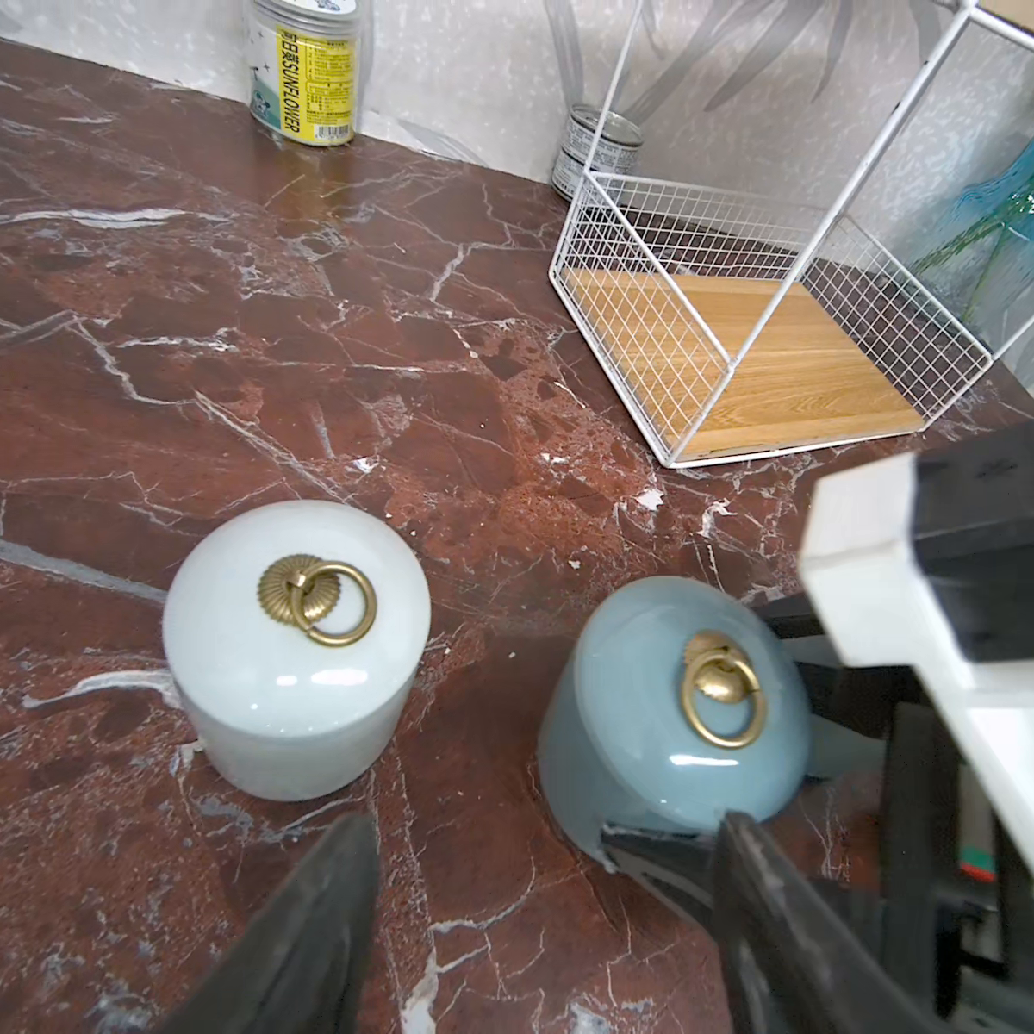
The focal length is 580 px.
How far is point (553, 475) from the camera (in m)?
0.350
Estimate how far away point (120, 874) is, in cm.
18.7
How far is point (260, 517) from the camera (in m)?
0.182
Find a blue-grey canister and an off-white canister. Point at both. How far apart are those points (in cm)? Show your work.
Blue-grey canister: pixel (671, 741), depth ≈ 15.9 cm
Off-white canister: pixel (292, 687), depth ≈ 15.6 cm
Offset across the image ≈ 10.4 cm
Depth offset = 15.9 − 15.6 = 0.3 cm
Distance = √(offset across the image² + depth offset²) = √(10.4² + 0.3²) = 10.4 cm
